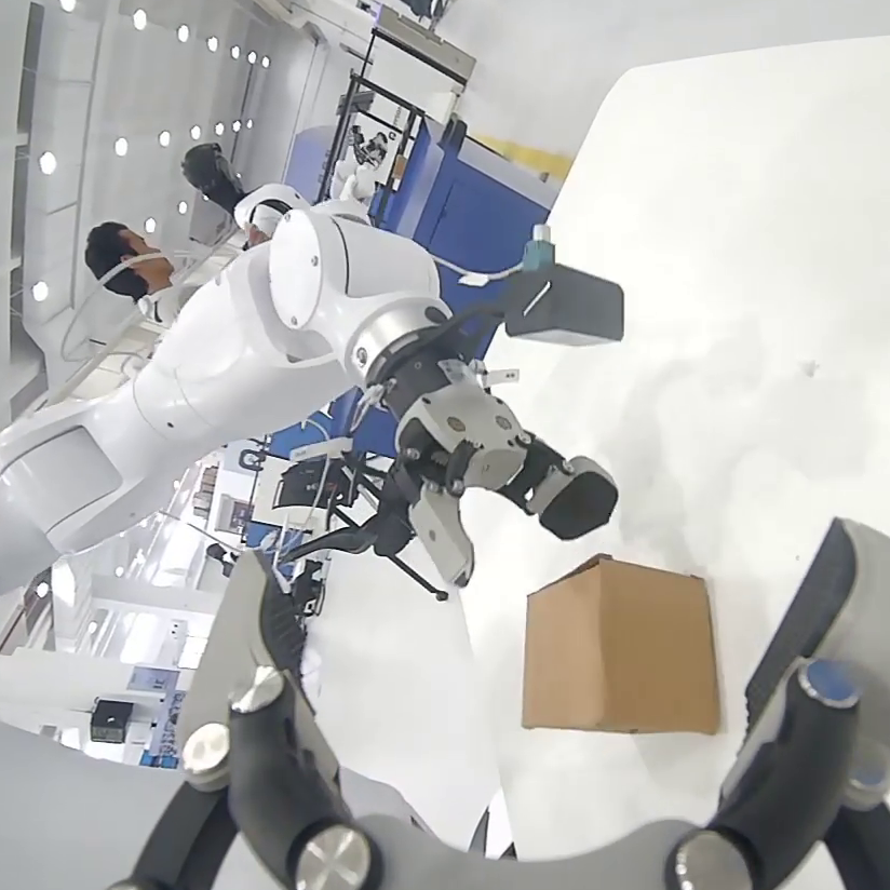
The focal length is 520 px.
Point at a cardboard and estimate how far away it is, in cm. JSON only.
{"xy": [617, 639], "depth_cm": 26.9}
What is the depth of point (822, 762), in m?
0.068
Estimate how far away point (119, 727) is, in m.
5.034
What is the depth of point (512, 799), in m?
0.437
